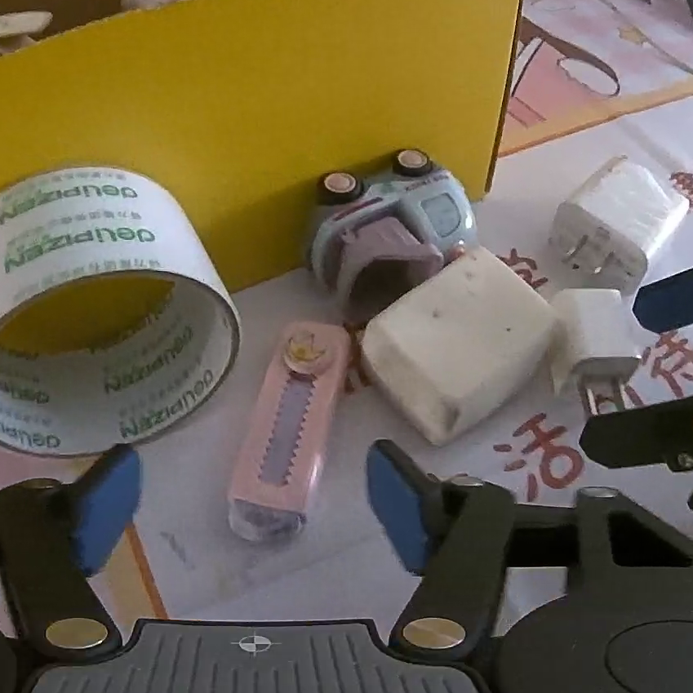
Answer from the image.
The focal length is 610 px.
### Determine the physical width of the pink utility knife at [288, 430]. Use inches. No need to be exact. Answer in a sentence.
To fit around the pink utility knife at [288, 430], the fingers should spread 1 in.

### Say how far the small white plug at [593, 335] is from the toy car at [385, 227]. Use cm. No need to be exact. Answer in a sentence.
The actual distance between the small white plug at [593, 335] and the toy car at [385, 227] is close to 8 cm.

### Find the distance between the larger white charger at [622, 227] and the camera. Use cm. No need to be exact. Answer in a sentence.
The camera sees the larger white charger at [622, 227] at a depth of 20 cm.

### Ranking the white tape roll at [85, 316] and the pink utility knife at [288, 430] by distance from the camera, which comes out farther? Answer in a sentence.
As for the white tape roll at [85, 316] and the pink utility knife at [288, 430], the farther away is the white tape roll.

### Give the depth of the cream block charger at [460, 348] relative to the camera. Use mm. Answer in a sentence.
Measured from the camera, the cream block charger at [460, 348] is 173 mm away.

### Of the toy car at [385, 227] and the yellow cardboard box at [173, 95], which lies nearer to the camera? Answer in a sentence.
Between the toy car at [385, 227] and the yellow cardboard box at [173, 95], the one more in the foreground is the yellow cardboard box.

